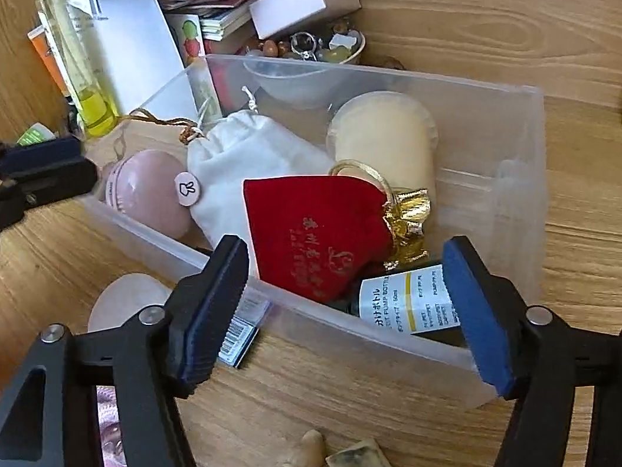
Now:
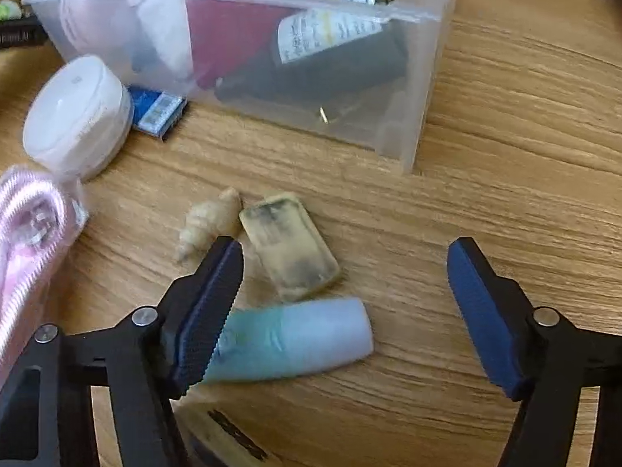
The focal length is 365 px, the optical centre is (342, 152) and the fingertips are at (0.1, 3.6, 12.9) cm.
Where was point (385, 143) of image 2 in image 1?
[452, 385]
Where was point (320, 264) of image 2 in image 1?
out of view
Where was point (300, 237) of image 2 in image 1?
out of view
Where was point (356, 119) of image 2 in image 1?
[426, 366]
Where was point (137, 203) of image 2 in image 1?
[219, 427]
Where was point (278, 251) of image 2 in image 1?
out of view
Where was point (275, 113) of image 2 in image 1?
[349, 356]
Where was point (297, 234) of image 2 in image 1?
out of view
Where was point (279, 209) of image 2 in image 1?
[361, 455]
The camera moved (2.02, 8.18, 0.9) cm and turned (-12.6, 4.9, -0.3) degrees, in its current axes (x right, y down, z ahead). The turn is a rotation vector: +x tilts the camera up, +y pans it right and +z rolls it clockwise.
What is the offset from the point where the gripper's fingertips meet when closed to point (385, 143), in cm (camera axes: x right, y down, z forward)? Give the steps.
In image 1: (452, 385)
Lens distortion: too large to triangulate
Depth by eye ≈ 15.1 cm
Right of the camera = (x - centre x) × depth / focal length = (385 - 342) × 15.1 / 365 = 1.8 cm
Down from the camera = (y - centre y) × depth / focal length = (143 - 152) × 15.1 / 365 = -0.4 cm
Offset = (right, down, depth) - fingertips = (1.8, -0.4, 15.1) - (0.1, 3.6, 12.9) = (1.7, -4.0, 2.2) cm
Is that point where the fingertips would close? no
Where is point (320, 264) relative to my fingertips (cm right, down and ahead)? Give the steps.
In image 1: out of view, so can't triangulate
Depth by eye ≈ 12.3 cm
Right of the camera = (x - centre x) × depth / focal length = (320 - 342) × 12.3 / 365 = -0.7 cm
Down from the camera = (y - centre y) × depth / focal length = (264 - 152) × 12.3 / 365 = 3.8 cm
Offset = (right, down, depth) - fingertips = (-0.7, 3.8, 12.3) - (0.1, 3.6, 12.9) = (-0.8, 0.2, -0.6) cm
Is that point where the fingertips would close? yes
